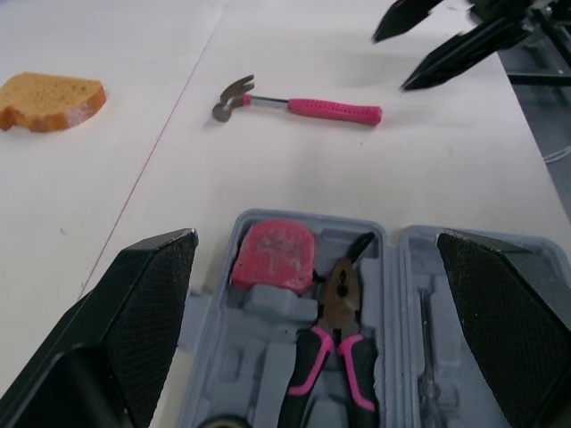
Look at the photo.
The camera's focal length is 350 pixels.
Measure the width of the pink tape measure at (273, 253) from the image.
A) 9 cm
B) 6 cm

B)

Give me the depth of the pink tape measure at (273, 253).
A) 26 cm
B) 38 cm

A)

